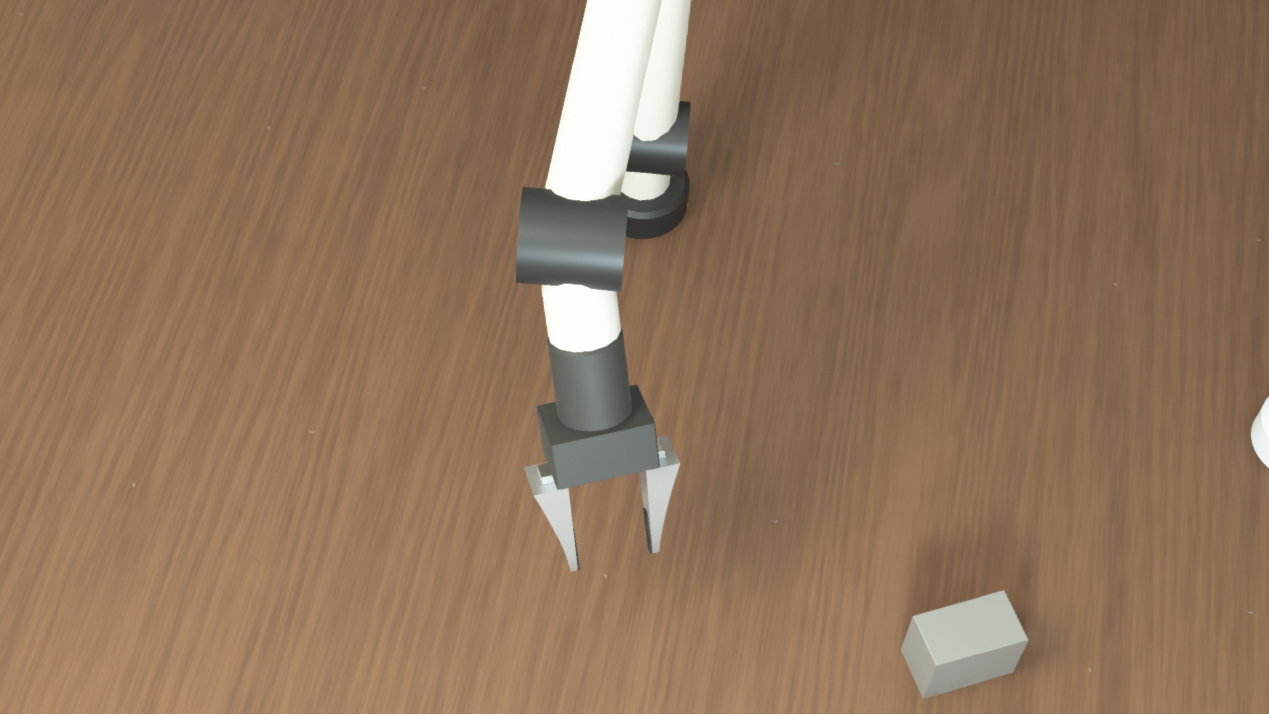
the spot at (836, 624) z-depth: 1.61 m.
depth of the box @ (964, 644): 1.54 m.
the box @ (964, 644)–the spot at (987, 655) distance: 0.02 m.
depth reading for the spot at (948, 708): 1.57 m.
the spot at (659, 141) depth (from camera): 1.72 m.
